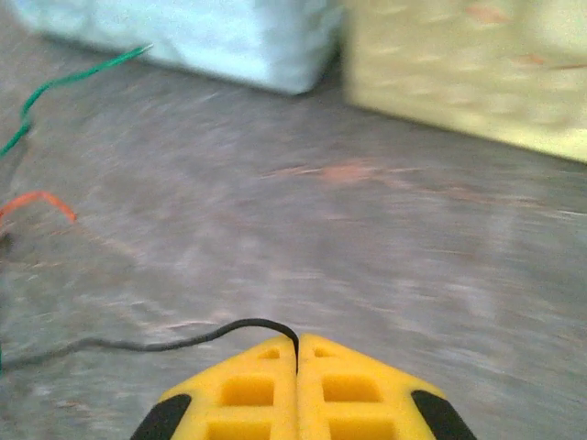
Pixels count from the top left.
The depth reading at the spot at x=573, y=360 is ten centimetres.
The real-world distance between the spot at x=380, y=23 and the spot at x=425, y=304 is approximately ten centimetres.
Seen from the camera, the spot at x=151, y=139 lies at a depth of seventeen centimetres.
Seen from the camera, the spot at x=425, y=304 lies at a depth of twelve centimetres.
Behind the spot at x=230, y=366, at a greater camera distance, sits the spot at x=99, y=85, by twelve centimetres.
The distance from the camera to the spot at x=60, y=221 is fifteen centimetres.
